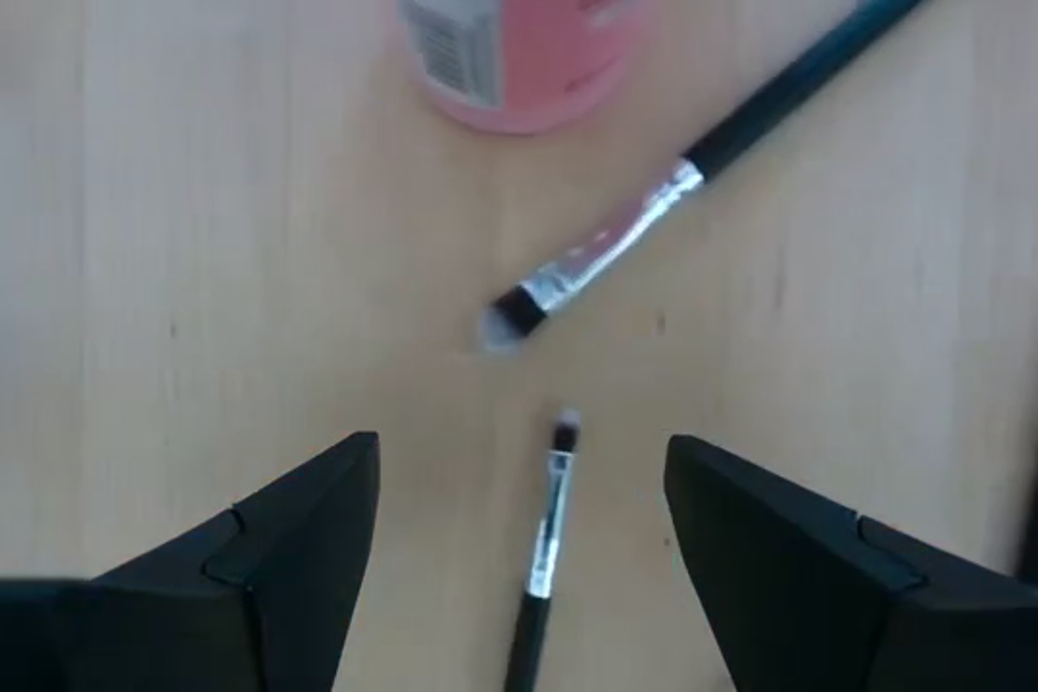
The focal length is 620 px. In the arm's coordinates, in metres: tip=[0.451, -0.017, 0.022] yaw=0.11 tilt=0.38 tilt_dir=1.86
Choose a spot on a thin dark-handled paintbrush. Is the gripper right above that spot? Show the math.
Thin dark-handled paintbrush: at (543, 548)
Where the gripper would land: (519, 446)
Offset right in the image ≈ 0.005 m
Offset up in the image ≈ -0.021 m
Image right, in the arm's axes = (cos(yaw), sin(yaw)) = (cos(0.11), sin(0.11)) = (0.994, 0.110)
Image up, in the arm's axes = (-sin(yaw), cos(yaw)) = (-0.110, 0.994)
Move = offset right × image right + offset up × image up = 0.005 × (0.994, 0.110) + (-0.021) × (-0.110, 0.994) = (0.007, -0.020) m
Target = tip + move = (0.451, -0.017) + (0.007, -0.020) = (0.458, -0.037) m
Length of the move = √(0.007² + (-0.020)²) = 0.021 m
Lined up (within 0.02 m)? 0.021 ≥ 0.02, so no
